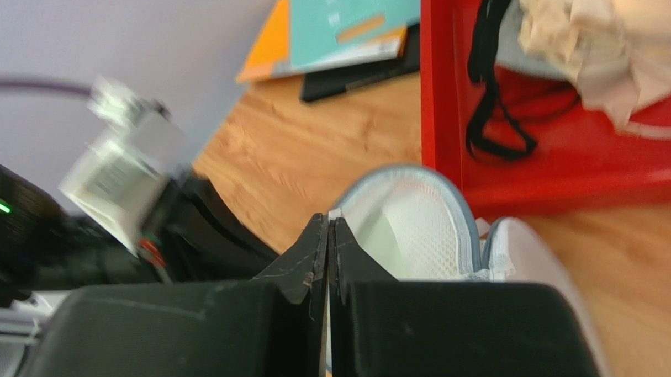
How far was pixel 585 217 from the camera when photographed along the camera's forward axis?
0.317m

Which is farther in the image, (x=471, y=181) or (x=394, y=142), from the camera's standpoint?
(x=394, y=142)

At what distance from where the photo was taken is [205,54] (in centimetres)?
68.4

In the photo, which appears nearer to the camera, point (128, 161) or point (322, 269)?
point (322, 269)

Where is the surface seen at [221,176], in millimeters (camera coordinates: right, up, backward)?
(-200, 21, -621)

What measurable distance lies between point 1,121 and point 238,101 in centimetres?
36.4

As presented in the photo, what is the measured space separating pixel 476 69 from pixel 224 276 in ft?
1.019

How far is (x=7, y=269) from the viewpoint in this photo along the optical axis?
0.203 meters

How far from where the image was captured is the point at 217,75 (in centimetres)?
71.1

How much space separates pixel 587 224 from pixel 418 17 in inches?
14.01

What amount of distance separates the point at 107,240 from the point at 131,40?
50.8 cm

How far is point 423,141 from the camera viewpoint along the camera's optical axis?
34.4 centimetres

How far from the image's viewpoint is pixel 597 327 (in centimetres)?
28.3

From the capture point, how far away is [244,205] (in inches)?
21.86

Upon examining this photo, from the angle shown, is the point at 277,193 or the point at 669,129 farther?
the point at 277,193

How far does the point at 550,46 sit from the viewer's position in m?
0.339

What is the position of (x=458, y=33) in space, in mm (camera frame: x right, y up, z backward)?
(166, 209, -479)

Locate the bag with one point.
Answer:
(422, 227)
